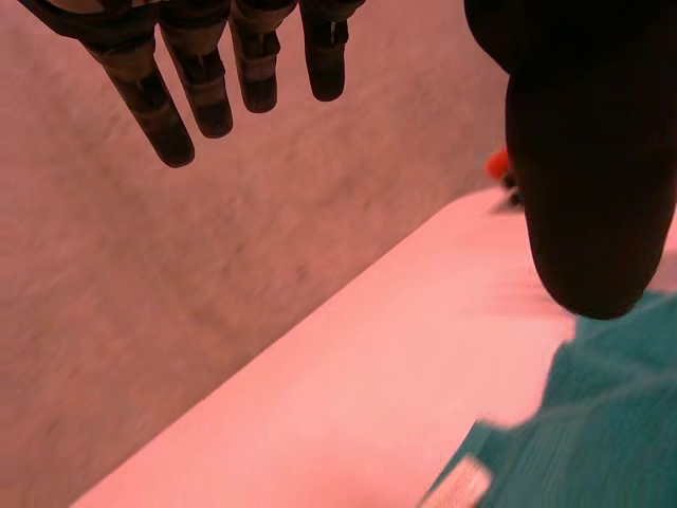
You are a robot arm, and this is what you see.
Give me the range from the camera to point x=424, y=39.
97.6 cm
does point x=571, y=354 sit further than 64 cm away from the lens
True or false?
false
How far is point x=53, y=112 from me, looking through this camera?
56.9 cm
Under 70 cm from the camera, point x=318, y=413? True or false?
true
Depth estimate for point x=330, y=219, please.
79.8 cm
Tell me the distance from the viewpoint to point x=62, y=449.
54.5 cm
